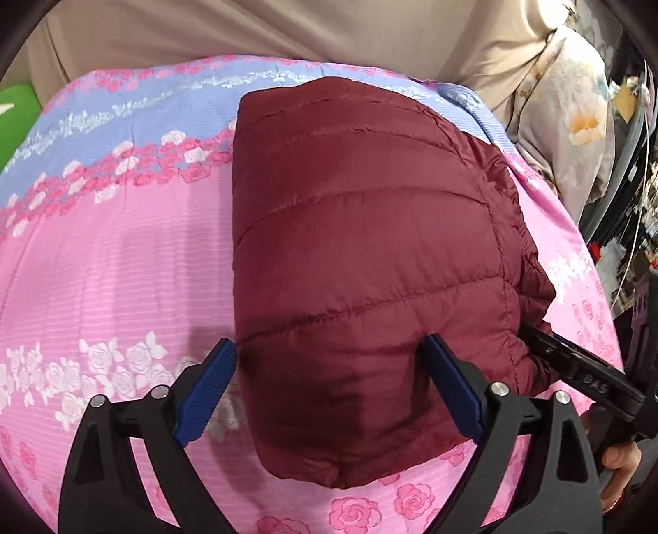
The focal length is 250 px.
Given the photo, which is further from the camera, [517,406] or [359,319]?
[359,319]

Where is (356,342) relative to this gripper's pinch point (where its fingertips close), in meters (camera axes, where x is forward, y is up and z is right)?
(-0.027, 0.003, 0.013)

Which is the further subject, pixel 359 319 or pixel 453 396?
pixel 359 319

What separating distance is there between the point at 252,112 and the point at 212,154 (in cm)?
7.4

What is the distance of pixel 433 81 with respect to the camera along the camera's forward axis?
0.483 m

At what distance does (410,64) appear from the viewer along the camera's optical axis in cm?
43.9

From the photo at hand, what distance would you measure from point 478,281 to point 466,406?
3.51 inches

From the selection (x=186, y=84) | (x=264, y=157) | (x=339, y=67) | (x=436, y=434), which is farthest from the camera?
(x=339, y=67)

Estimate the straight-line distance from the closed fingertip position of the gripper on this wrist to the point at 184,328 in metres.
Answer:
0.092

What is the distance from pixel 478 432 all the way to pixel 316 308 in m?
0.081

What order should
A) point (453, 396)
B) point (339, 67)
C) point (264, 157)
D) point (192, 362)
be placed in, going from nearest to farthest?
point (453, 396) < point (192, 362) < point (264, 157) < point (339, 67)

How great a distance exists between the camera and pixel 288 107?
0.603ft

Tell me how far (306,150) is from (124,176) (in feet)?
0.712

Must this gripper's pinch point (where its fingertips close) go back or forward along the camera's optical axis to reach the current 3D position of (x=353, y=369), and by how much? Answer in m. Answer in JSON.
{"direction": "back", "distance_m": 0.030}

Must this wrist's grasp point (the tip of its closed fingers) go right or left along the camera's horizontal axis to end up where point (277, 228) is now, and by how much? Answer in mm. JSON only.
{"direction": "left", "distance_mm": 26}

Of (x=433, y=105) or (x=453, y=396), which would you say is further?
(x=433, y=105)

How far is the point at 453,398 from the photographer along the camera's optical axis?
7.6 centimetres

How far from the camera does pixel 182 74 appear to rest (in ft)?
0.986

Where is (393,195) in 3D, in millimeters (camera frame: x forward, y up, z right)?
(139, 42, 38)

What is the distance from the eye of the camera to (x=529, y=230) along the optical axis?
32.3cm

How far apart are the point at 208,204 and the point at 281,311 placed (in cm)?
14.5

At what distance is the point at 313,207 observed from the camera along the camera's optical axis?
0.435 feet

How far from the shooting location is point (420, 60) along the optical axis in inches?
16.77

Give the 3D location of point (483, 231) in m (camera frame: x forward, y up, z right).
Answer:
(0.149, 0.025, 0.108)

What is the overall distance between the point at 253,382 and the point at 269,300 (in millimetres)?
40

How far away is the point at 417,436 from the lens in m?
0.097

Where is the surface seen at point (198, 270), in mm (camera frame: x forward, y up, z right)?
(165, -2, -92)
